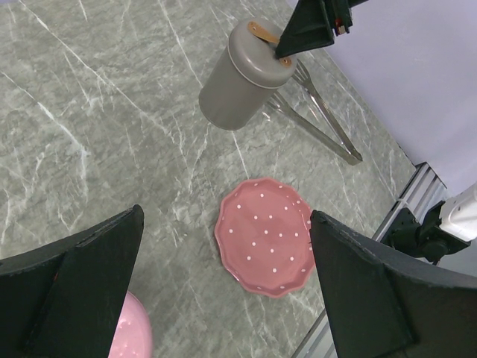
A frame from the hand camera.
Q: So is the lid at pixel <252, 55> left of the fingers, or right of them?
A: right
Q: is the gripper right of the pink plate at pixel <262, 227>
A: no
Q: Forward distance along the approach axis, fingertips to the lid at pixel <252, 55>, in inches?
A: 12.0 in
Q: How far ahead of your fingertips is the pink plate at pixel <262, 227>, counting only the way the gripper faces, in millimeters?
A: 173 mm
